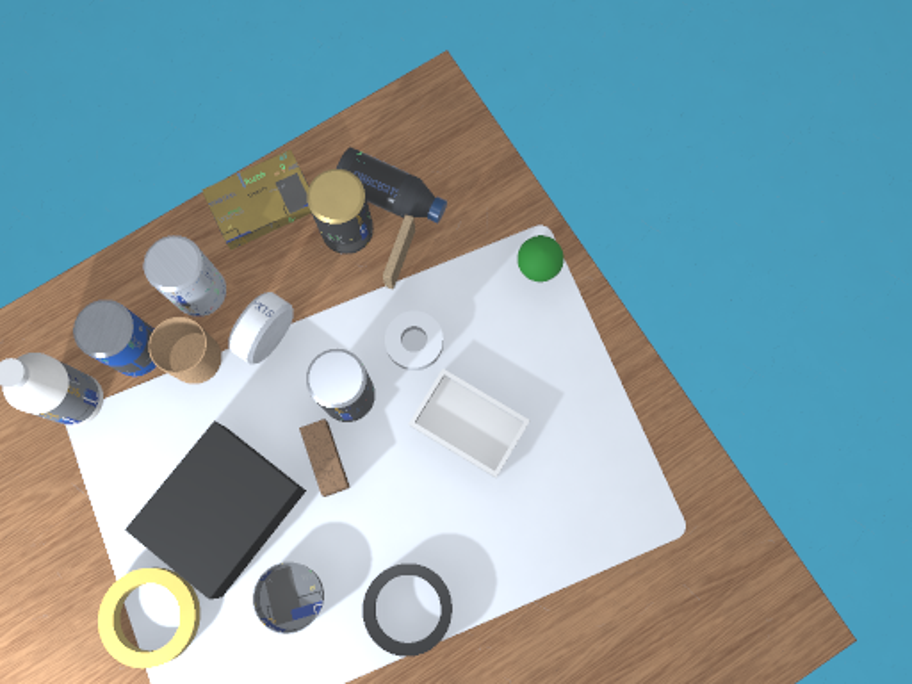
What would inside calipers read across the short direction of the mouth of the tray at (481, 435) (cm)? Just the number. 6.8
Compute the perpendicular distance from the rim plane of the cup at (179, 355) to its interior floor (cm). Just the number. 7.4
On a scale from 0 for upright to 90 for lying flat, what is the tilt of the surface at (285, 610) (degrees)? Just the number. 90
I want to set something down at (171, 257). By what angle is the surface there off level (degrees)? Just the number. 0
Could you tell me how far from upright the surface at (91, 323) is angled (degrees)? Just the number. 90
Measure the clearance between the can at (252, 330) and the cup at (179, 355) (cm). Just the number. 1.9
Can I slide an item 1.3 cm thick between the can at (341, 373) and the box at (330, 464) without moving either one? No.
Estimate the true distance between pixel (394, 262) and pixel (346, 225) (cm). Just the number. 8.1
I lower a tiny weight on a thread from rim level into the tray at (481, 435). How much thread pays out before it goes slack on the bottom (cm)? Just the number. 1.3
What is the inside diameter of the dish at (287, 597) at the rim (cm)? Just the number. 7.6
